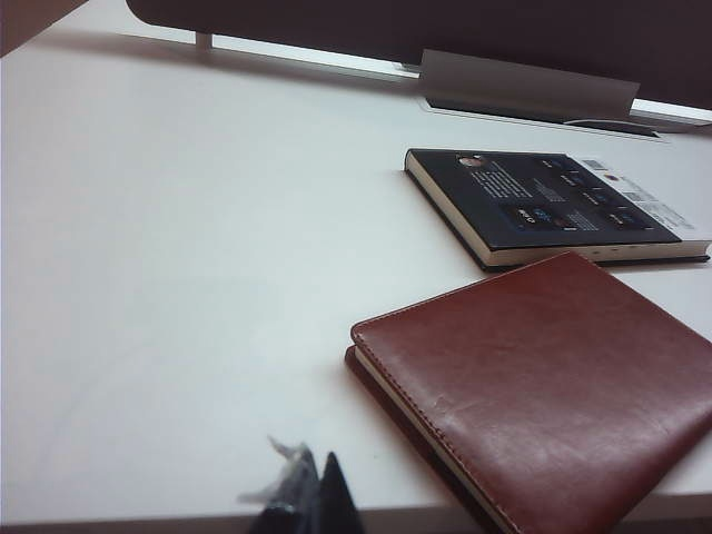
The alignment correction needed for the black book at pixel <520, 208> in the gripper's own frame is 0.141 m right and 0.089 m down.
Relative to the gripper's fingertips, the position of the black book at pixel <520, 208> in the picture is higher.
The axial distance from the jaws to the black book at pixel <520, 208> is 0.348 m.
